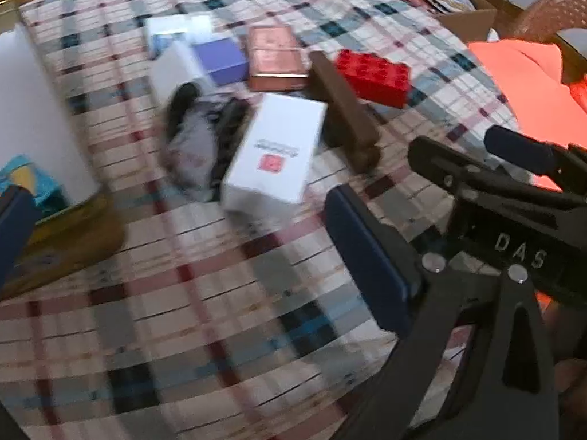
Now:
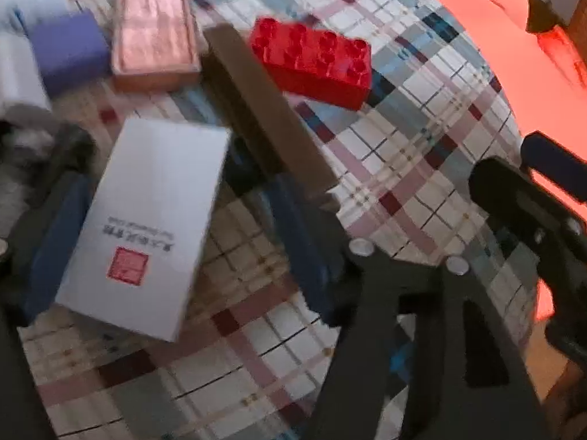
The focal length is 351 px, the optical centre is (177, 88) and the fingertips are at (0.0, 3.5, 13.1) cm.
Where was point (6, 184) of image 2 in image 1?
[198, 121]
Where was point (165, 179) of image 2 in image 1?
[292, 123]
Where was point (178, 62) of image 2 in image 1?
[294, 70]
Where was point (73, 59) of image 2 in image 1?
[225, 64]
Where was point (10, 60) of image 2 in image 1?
[188, 55]
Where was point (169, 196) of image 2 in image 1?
[294, 130]
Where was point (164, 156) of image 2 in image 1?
[291, 112]
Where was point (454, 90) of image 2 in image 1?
[469, 99]
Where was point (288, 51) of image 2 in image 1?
[359, 68]
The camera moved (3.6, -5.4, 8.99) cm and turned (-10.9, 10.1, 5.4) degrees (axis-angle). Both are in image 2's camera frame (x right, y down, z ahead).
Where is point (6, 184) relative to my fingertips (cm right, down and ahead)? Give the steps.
In image 1: (198, 121)
Lens distortion: too large to triangulate
Depth by eye ≈ 11.2 cm
Right of the camera ≈ -6.1 cm
Down from the camera ≈ 3.4 cm
Offset = (right, down, depth) - fingertips = (-6.1, 3.4, 11.2) - (0.0, 3.5, 13.1) = (-6.1, -0.1, -1.9) cm
Between the fingers? no
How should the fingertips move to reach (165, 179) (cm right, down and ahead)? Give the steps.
In image 1: (292, 123)
Lens distortion: small
Without the rotation = (292, 123) rotated by (10.9, -10.1, -5.4) degrees = (226, 48)
Disparity in y = 48 - 179 = -131 px
Pixels from centre = 48 - 88 = -40 px
Depth = (focal length * move down - pixels from centre * move ahead) / disparity = (351 * (-5.4) - (-40) * 8.99) / (-131) = (-1895.4 - (-359.6)) / (-131) = -1535.8 / (-131) = 11.7 cm
Right of the camera = (x - centre x) * depth / focal length = (165 - 177) * 11.7 / 351 = -0.4 cm
Down from the camera = (y - centre y) * depth / focal length = (179 - 88) * 11.7 / 351 = 3.0 cm
Offset = (right, down, depth) - fingertips = (-0.4, 3.0, 11.7) - (0.0, 3.5, 13.1) = (-0.4, -0.5, -1.4) cm
Between the fingers? yes
